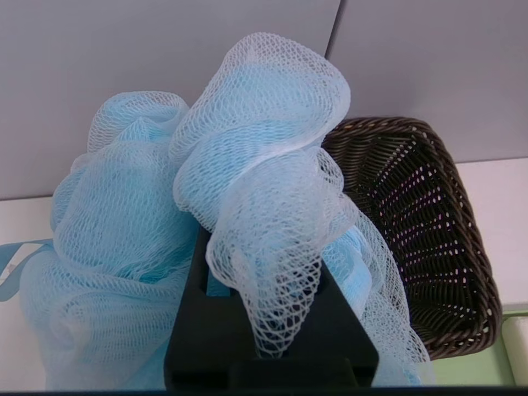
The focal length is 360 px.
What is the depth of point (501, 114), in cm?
33.6
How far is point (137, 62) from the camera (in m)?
0.25
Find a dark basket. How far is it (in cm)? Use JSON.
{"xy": [388, 152], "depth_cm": 34.2}
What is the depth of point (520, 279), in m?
0.36
